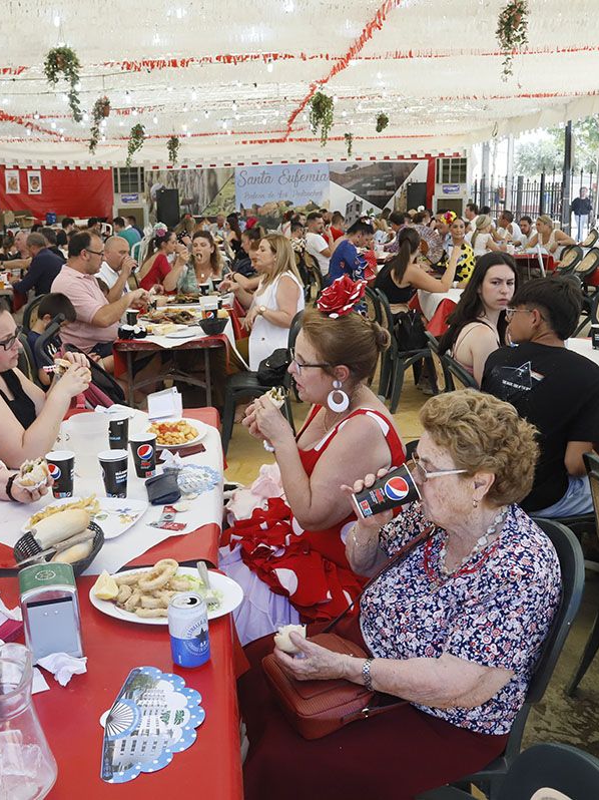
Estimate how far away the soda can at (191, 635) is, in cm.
154.9
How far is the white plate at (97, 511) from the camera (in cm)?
226.6
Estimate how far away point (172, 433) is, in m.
3.07
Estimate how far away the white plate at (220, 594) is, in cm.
177.5
